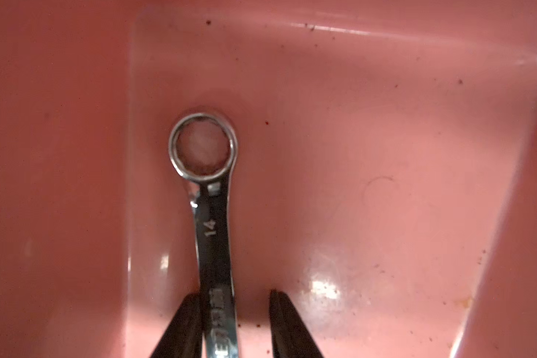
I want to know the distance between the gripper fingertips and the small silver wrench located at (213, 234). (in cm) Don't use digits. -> Three centimetres
